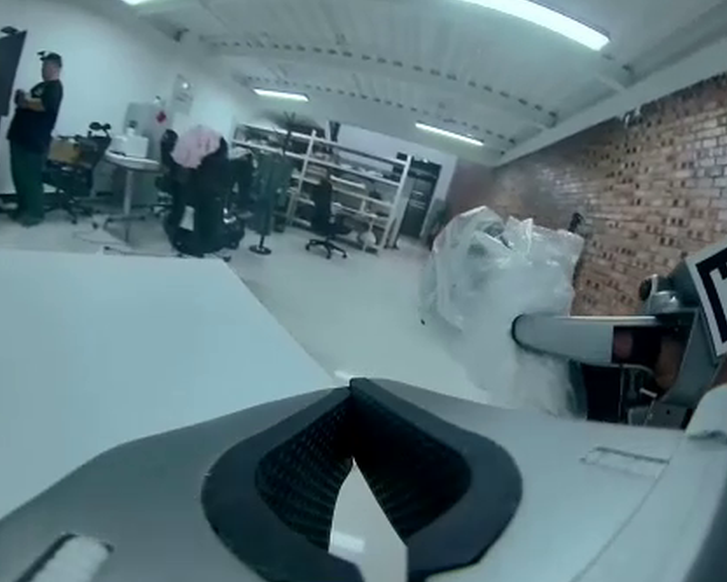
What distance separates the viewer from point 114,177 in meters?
2.462

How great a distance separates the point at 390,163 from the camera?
4.118 m

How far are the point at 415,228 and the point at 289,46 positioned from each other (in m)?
3.819

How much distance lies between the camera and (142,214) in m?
2.571

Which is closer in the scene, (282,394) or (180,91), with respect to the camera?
(282,394)

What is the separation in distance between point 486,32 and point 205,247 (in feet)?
9.585

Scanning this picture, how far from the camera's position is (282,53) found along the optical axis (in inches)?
104.47

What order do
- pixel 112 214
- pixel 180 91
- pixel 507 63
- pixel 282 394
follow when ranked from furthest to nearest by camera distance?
pixel 180 91 > pixel 112 214 > pixel 507 63 > pixel 282 394

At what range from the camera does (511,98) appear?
2.492 metres

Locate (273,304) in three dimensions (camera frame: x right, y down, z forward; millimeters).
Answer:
(-682, 119, 1953)

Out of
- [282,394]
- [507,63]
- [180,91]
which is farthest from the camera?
[180,91]

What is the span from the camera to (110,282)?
0.373m

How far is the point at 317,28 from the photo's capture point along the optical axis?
2.079 metres

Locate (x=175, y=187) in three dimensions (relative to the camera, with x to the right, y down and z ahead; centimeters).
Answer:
(-124.0, -64.7, 139.3)

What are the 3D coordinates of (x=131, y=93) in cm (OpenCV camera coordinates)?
(-302.9, -247.6, 206.4)

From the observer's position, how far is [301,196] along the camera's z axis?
4.512 m

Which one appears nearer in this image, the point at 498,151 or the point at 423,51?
the point at 423,51

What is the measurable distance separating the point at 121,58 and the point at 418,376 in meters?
4.713

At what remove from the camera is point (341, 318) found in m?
2.126

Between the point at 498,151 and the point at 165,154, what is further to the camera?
the point at 498,151

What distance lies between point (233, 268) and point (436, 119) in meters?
3.926

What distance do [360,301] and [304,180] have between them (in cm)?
291.9

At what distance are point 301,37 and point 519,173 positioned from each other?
349.8cm
